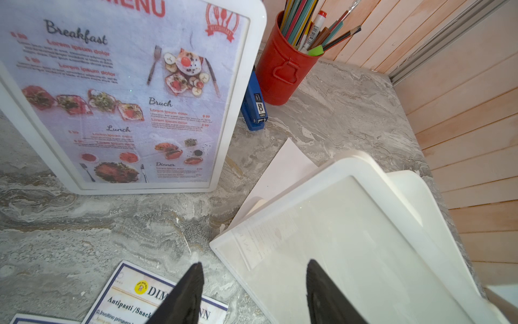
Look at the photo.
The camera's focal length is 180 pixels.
Is the red pencil cup inside 5 inches of the manipulator's finger tips? (yes/no)
=> No
From where the fingers are now, what move reaches the white menu holder at (x=358, y=218)? Give all three directions.
=> Right 2.5 inches, then up 0.4 inches, then forward 0.9 inches
The special menu sheet at (x=121, y=70): still ahead of the fingertips after they advance 1 inch in the direction they face? (yes/no)
=> Yes
What's the horizontal offset of the special menu sheet at (x=121, y=70) from the tool tip in this view?
=> Left 3.5 inches
